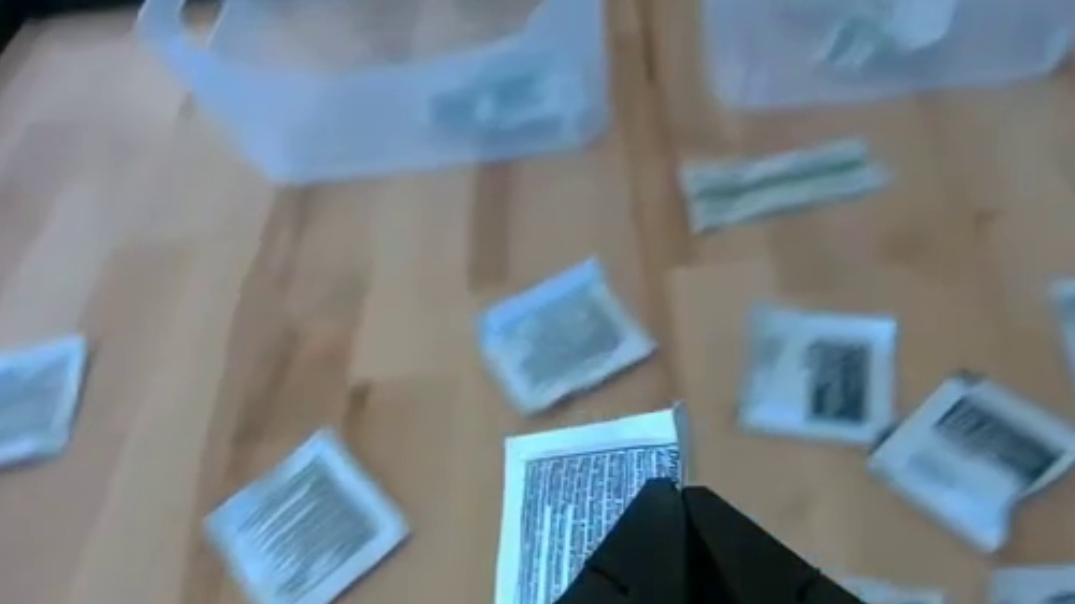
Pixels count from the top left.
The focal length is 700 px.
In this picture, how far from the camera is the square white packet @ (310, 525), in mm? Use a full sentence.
The depth of the square white packet @ (310, 525) is 242 mm.
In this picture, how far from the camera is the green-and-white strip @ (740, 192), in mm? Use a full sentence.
The depth of the green-and-white strip @ (740, 192) is 316 mm.
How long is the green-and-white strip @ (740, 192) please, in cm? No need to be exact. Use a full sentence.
Based on the photo, the length of the green-and-white strip @ (740, 192) is estimated at 9 cm.
